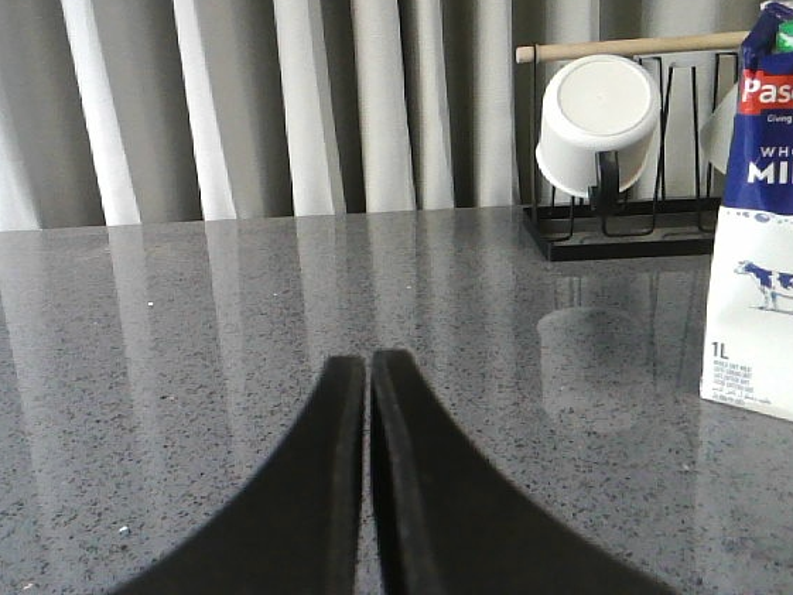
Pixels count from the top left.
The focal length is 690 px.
From this photo, how wide is the cup at (600, 101)? Tell me briefly. -> About 8.8 cm, judging by the image.
how far away is the cup at (600, 101) from the camera in this shot
Answer in a sentence. -> The cup at (600, 101) sits about 54.3 cm away.
